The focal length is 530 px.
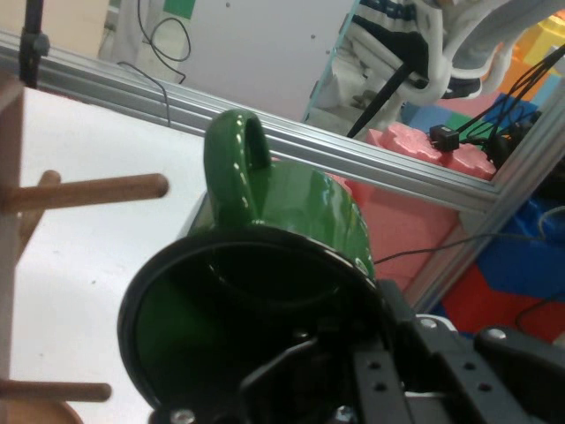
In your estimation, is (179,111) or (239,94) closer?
(179,111)

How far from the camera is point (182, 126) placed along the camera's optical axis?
1.024 m

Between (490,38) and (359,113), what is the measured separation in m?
0.648

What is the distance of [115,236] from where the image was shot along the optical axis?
59.1 cm

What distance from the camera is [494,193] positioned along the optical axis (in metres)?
1.274

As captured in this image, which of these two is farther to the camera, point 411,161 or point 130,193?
point 411,161

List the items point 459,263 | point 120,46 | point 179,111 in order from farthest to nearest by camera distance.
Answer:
1. point 459,263
2. point 120,46
3. point 179,111

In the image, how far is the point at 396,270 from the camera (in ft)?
4.796

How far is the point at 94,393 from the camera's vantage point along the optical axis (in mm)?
259

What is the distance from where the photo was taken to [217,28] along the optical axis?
1.133 m

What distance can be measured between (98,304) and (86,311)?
14 millimetres

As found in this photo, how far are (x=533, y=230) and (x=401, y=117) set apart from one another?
141.1 cm

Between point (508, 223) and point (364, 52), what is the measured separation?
976 mm

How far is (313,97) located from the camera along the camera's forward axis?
127.8 centimetres

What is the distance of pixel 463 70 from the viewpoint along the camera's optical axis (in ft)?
6.953

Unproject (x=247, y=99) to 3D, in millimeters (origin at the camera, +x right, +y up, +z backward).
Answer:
(-83, 262, -1249)

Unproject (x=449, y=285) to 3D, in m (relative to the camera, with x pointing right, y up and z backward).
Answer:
(0.443, -0.198, -1.428)

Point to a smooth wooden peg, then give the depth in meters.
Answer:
[97, 188], 0.188 meters
